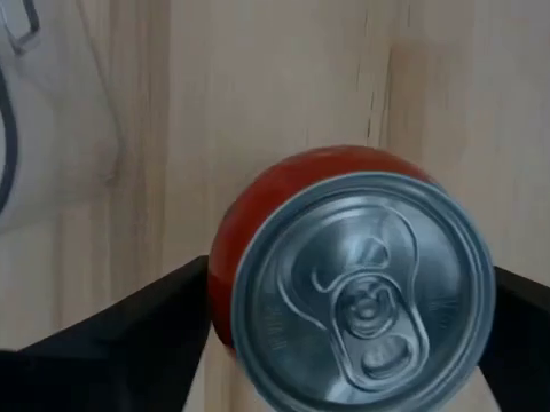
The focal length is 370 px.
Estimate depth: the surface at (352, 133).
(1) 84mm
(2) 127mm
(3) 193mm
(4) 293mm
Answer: 3
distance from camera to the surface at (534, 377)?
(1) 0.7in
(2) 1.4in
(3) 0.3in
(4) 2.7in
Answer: 4
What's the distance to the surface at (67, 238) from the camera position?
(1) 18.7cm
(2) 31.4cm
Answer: 1
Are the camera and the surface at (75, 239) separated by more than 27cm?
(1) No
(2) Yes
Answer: 1
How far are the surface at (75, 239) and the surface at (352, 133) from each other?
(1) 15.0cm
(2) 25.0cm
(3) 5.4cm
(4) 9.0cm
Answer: 1
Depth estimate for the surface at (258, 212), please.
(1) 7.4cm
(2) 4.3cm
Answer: 1
